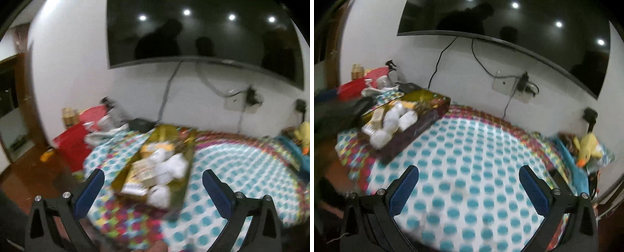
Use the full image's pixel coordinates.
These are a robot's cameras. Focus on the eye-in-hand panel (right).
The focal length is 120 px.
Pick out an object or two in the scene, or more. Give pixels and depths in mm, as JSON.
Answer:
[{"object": "dotted tablecloth", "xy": [469, 165], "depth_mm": 288}]

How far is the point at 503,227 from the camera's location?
0.174 m

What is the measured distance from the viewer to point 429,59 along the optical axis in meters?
0.488

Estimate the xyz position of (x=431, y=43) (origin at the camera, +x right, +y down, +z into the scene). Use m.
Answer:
(-0.182, -0.426, 0.440)

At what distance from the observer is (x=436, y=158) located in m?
0.279

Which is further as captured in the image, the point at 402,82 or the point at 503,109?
the point at 402,82

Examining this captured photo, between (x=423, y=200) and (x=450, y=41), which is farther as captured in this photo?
(x=450, y=41)

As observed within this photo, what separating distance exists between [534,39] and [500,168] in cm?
42.0

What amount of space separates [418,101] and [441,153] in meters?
0.299

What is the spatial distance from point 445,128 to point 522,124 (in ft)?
1.193

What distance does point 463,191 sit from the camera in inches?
8.92

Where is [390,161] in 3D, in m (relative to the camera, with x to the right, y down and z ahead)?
(-0.182, 0.069, 0.229)

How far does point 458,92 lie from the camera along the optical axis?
1.782ft

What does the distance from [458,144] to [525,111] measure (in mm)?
350

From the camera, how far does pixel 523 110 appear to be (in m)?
0.491

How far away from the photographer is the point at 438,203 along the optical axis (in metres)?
0.192

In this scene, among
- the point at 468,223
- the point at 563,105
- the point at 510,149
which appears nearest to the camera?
the point at 468,223

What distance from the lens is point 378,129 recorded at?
235 mm
